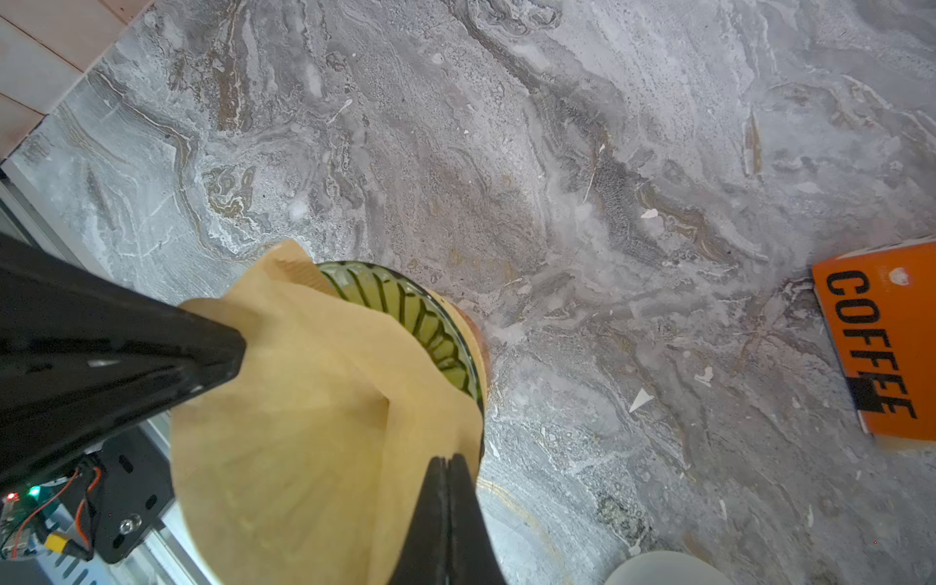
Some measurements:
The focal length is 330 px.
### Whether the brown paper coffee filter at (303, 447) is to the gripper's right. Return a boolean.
false

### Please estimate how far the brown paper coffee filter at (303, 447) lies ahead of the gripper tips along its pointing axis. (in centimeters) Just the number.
1.8

